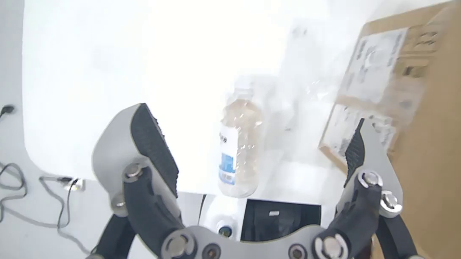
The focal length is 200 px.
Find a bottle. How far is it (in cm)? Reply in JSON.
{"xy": [242, 120], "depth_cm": 29.6}
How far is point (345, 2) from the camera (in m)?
0.329
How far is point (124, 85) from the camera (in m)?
0.306
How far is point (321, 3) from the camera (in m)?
0.323
